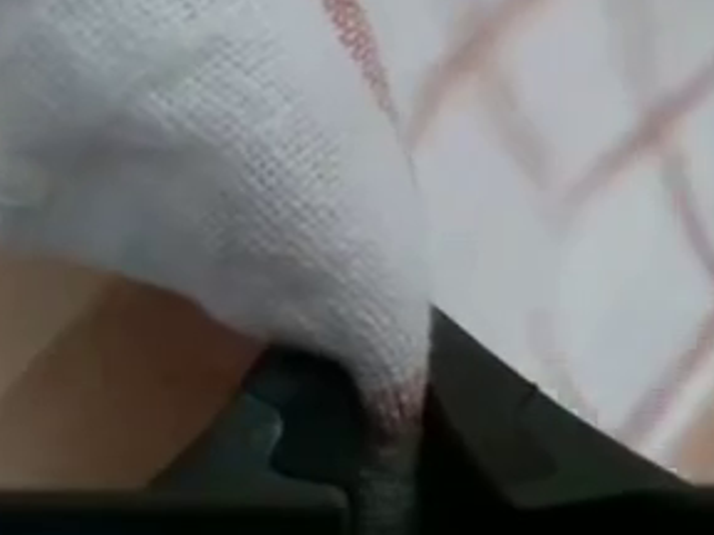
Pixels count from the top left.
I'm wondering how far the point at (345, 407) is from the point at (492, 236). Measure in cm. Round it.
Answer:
12 centimeters
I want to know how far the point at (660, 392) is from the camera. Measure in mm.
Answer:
240 millimeters
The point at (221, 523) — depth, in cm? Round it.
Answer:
4 centimeters
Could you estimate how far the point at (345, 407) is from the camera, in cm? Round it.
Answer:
7 centimeters
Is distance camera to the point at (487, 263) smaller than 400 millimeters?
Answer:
yes
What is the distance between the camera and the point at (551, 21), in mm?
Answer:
189 millimeters
